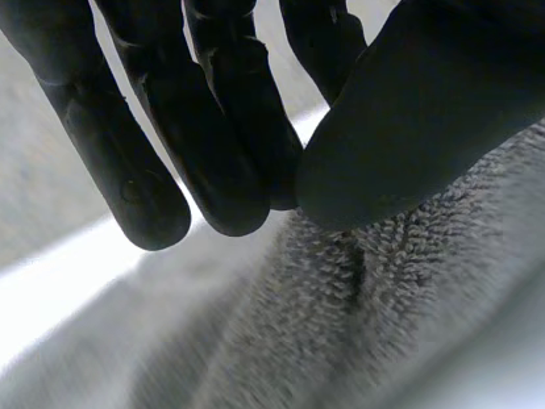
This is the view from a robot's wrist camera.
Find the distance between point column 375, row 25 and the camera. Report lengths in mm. 852 mm.
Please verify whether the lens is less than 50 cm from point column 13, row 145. Nope.
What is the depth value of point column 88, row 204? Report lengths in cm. 72.6 cm.
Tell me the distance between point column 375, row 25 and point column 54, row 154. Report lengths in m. 0.531 m.
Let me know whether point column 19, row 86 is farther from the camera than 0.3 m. Yep.
